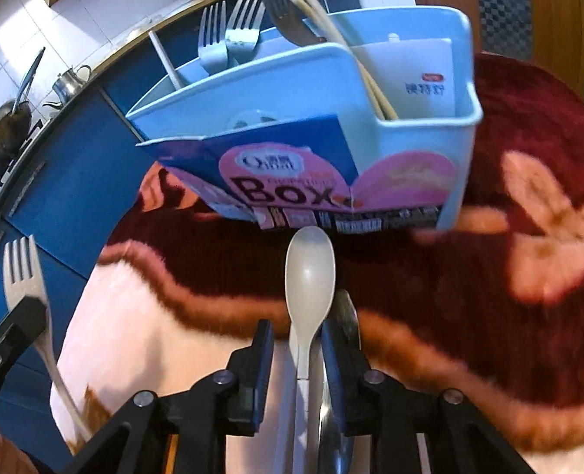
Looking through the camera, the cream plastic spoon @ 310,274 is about 13.3 centimeters away.
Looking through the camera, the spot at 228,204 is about 17.0 centimeters away.
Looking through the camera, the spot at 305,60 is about 7.6 centimeters away.
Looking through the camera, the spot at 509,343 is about 8.7 centimeters away.
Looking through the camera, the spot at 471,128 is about 8.3 centimeters away.
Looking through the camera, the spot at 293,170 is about 11.2 centimeters away.
